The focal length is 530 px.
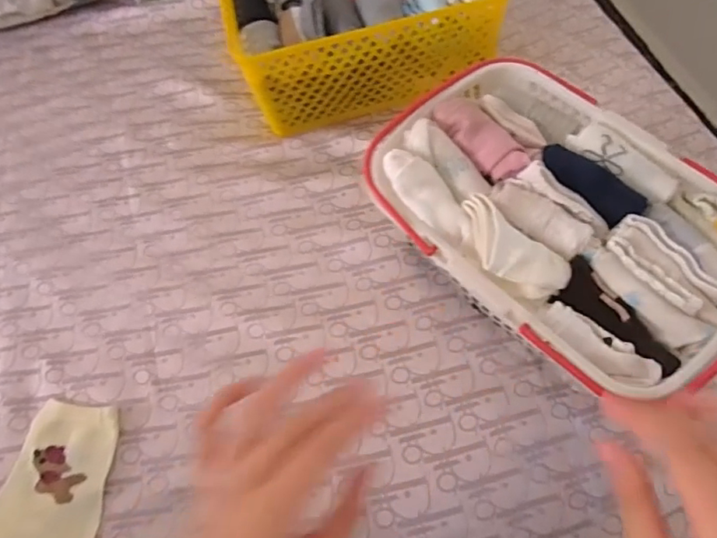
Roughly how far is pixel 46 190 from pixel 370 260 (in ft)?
1.187

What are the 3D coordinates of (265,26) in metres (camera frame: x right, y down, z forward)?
(-0.096, -0.253, 0.550)

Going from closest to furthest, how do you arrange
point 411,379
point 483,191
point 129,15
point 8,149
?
1. point 483,191
2. point 411,379
3. point 8,149
4. point 129,15

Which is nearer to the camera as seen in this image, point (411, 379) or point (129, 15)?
point (411, 379)

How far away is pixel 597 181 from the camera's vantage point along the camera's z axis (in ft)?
1.228

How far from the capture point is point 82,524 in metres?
0.424

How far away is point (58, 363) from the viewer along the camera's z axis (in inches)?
19.45

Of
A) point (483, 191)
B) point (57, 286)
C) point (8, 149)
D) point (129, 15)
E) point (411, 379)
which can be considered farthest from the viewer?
point (129, 15)

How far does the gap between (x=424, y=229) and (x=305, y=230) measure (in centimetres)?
16.7

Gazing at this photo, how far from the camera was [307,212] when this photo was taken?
1.731ft

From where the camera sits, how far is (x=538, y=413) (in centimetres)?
42.2

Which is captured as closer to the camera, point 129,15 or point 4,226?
point 4,226

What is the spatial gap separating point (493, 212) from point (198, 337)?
284mm

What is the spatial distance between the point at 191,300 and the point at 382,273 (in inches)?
7.08

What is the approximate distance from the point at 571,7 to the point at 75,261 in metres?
0.619

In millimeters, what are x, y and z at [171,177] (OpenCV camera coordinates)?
(-195, -98, 569)

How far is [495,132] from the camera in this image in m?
0.413

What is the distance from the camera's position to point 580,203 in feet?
1.224

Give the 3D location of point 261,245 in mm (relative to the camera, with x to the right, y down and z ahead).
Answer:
(-93, -23, 520)

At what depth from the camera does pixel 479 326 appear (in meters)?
0.460

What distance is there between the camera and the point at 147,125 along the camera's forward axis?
1.995 ft

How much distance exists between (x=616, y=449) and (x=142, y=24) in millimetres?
702

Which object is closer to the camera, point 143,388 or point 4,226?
point 143,388
